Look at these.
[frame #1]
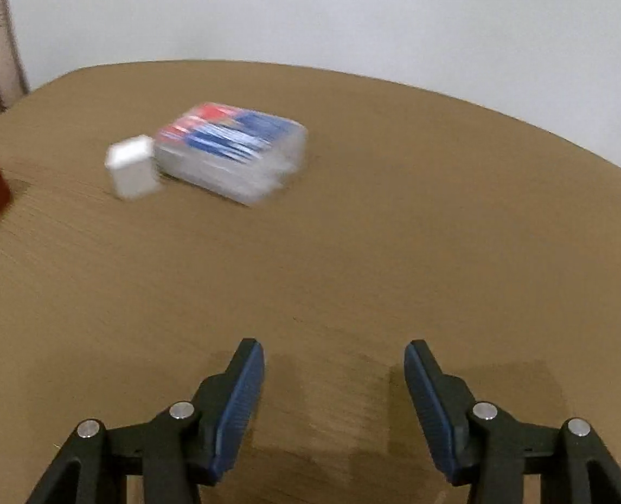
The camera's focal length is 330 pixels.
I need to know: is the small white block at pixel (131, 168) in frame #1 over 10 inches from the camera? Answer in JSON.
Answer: {"estimate": false}
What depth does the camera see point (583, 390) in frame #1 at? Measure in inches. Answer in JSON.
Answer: {"estimate_in": 4.3}
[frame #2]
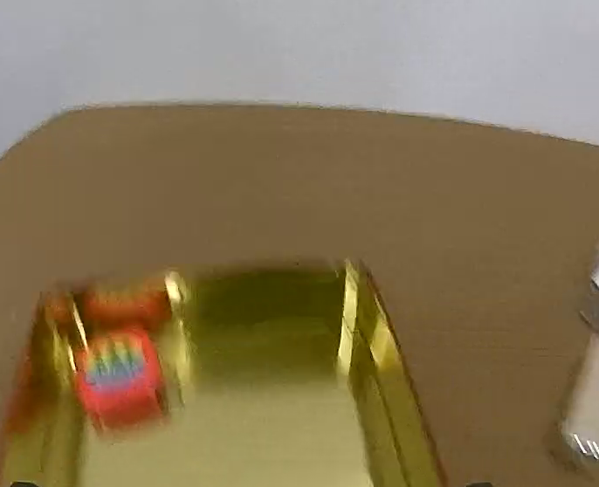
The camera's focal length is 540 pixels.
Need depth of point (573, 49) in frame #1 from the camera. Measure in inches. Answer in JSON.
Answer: {"estimate_in": 8.9}
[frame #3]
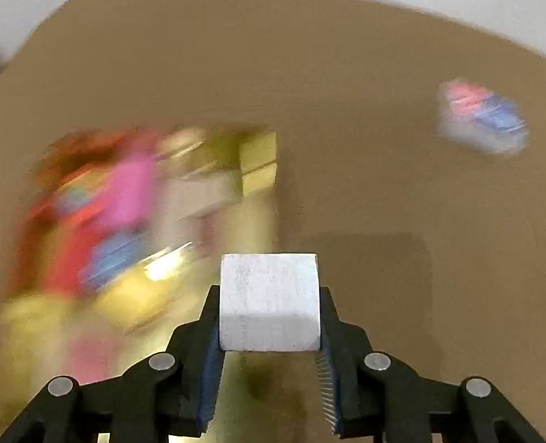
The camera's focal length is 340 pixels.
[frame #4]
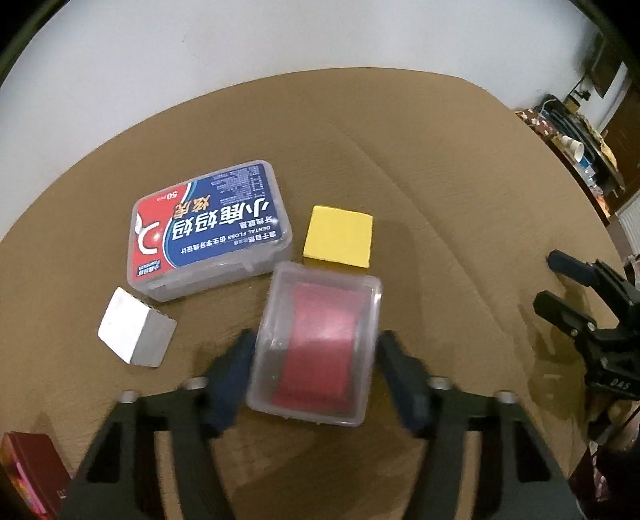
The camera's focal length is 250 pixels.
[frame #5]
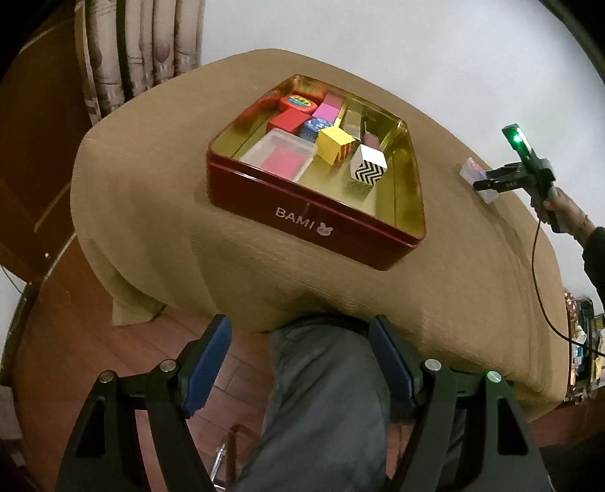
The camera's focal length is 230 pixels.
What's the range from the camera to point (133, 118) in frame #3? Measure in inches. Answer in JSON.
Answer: {"estimate_in": 11.2}
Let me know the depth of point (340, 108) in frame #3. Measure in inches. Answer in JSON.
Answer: {"estimate_in": 11.6}
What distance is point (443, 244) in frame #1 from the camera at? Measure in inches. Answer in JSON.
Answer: {"estimate_in": 6.6}
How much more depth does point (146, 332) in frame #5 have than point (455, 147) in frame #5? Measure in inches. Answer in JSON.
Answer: {"estimate_in": 7.3}
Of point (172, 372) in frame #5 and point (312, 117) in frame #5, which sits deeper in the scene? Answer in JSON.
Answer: {"estimate": "point (312, 117) in frame #5"}
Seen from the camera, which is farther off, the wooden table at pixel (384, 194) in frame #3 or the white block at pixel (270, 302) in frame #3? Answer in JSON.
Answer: {"estimate": "wooden table"}
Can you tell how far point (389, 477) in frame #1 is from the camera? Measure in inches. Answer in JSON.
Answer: {"estimate_in": 3.8}
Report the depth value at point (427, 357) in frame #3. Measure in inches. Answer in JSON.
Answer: {"estimate_in": 8.3}
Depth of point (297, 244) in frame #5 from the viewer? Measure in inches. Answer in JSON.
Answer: {"estimate_in": 7.3}
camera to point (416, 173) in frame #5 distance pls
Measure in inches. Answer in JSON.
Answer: {"estimate_in": 7.7}
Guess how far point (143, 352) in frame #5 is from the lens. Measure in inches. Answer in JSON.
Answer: {"estimate_in": 22.0}
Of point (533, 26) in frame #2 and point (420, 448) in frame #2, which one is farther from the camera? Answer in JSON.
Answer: {"estimate": "point (533, 26) in frame #2"}
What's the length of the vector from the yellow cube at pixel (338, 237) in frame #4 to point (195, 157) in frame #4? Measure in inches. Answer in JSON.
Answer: {"estimate_in": 5.8}
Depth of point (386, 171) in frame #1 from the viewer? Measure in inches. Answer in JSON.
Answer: {"estimate_in": 8.1}
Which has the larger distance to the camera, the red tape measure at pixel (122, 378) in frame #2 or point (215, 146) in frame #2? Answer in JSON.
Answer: {"estimate": "point (215, 146) in frame #2"}
